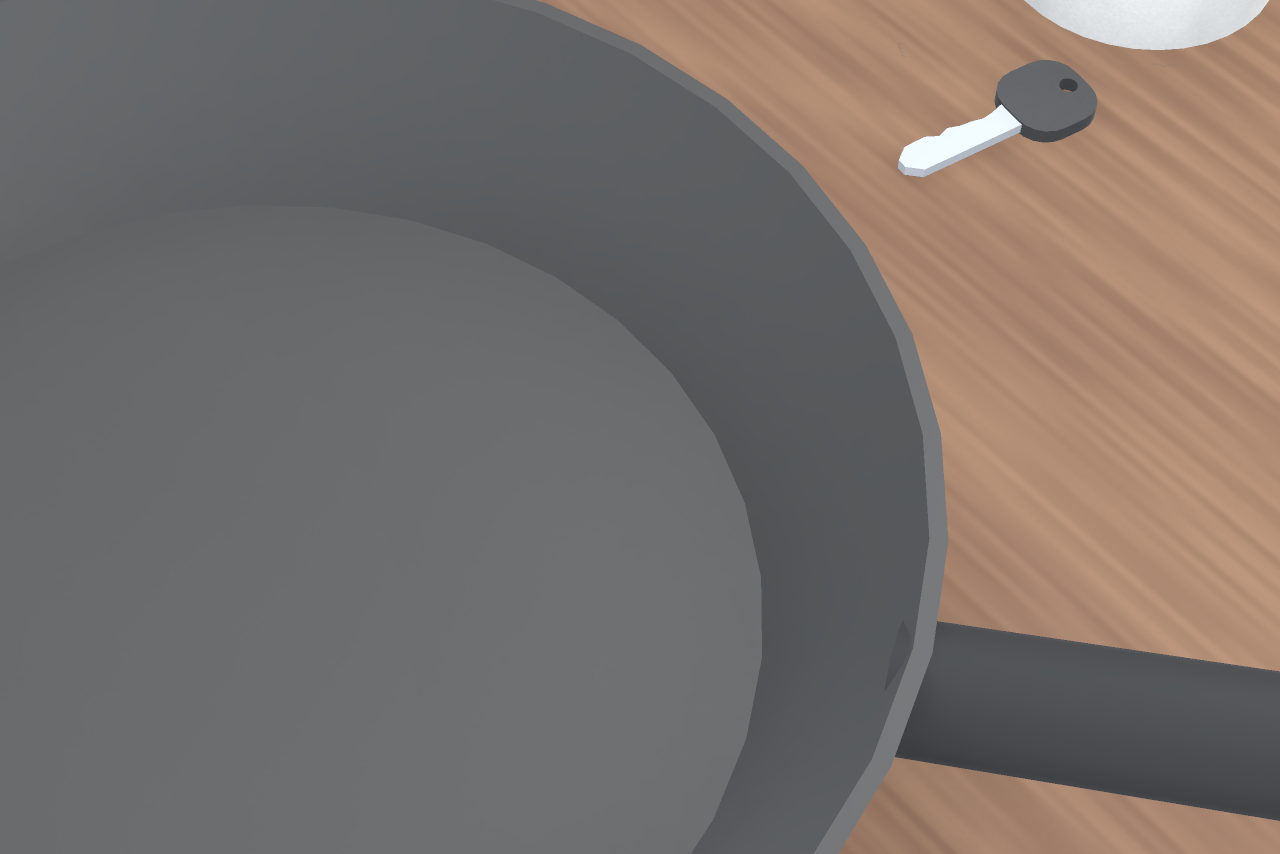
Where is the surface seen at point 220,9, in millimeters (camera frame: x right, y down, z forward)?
(-80, -80, 438)

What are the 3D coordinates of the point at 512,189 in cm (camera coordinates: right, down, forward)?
(-2.5, -4.6, 44.2)

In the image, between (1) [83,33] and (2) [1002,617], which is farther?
(1) [83,33]

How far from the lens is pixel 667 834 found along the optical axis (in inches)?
14.70

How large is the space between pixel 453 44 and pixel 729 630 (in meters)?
0.126

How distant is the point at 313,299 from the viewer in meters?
0.440

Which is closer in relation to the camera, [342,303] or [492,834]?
[492,834]

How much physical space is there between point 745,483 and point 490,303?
0.064 metres

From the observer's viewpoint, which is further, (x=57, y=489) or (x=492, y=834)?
(x=57, y=489)

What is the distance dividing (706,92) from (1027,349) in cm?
8.1

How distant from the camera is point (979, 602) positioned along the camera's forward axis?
0.406 meters

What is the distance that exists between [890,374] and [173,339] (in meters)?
0.140

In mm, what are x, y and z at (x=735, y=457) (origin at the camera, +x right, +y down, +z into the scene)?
(17, 6, 416)

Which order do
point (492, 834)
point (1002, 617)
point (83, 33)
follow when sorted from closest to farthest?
point (492, 834) → point (1002, 617) → point (83, 33)

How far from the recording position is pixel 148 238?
17.64 inches

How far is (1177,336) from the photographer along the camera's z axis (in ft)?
1.452

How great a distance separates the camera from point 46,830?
0.372 meters

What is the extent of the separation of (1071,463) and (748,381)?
0.206 ft

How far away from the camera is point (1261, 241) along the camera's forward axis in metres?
0.458

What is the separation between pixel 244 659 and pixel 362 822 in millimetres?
38

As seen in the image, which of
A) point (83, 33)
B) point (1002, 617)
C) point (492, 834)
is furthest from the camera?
point (83, 33)

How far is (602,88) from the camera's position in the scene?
0.427 m

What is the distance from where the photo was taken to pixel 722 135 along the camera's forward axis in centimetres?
41.5
